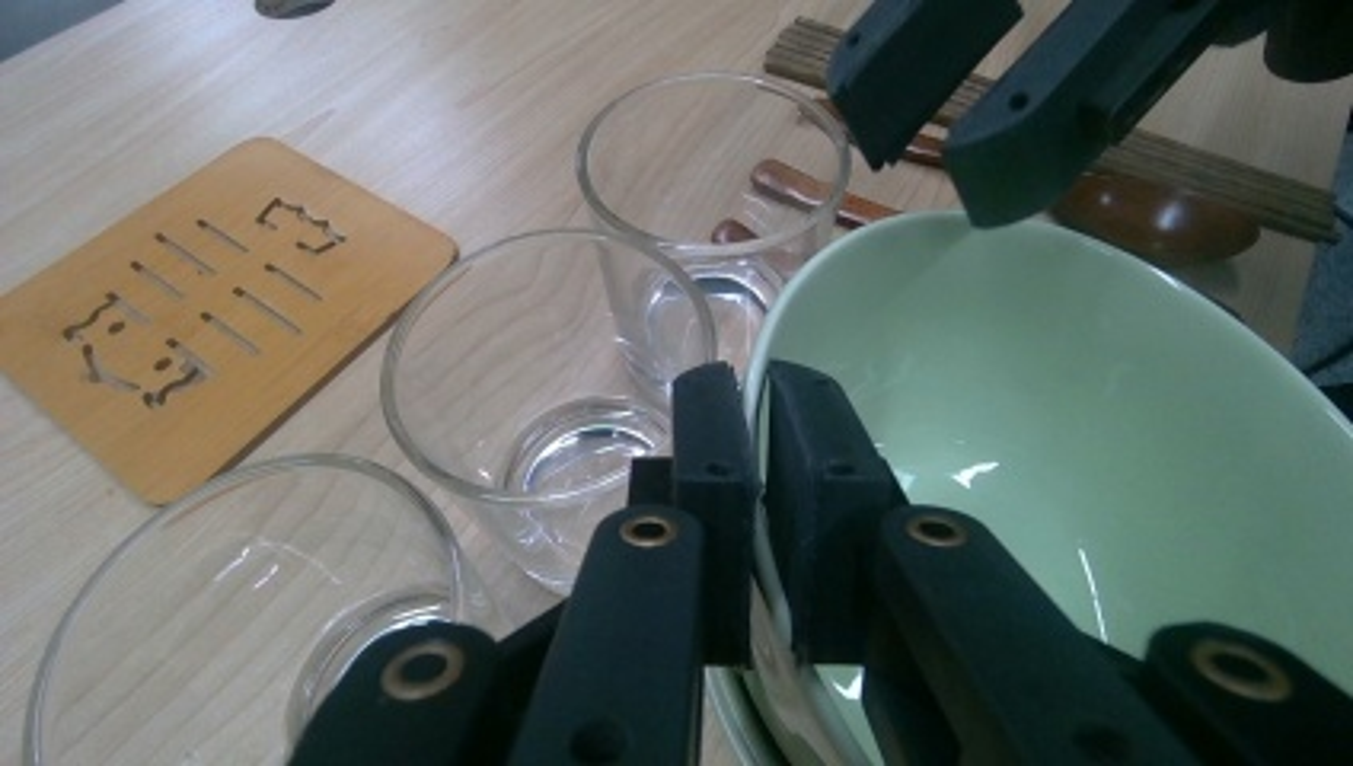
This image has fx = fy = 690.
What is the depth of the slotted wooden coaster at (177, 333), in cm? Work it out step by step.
Real size ~ 14.0 cm
Edge pixels: (66, 426), (342, 179)
Size in pixels = sqrt((342 - 66)**2 + (426 - 179)**2) = 370 px
Depth = focal length * real size / size in pixels = 690 * 14.0 / 370 = 26.1 cm
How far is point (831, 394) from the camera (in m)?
0.092
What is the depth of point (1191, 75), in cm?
33.2
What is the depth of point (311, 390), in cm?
24.7
